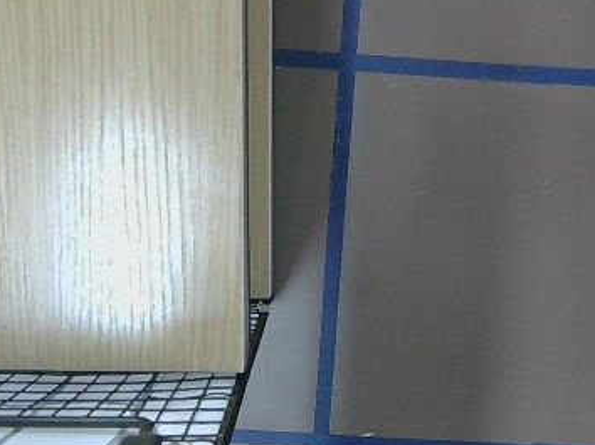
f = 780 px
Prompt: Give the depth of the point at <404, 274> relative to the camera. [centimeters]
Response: 48.1 cm

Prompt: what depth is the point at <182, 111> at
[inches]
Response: 15.8 in

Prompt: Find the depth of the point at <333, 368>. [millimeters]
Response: 487 mm

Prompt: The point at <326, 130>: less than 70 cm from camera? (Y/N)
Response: Y

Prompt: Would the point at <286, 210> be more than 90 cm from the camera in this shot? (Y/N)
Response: N

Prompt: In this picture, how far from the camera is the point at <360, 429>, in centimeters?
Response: 49.0 cm

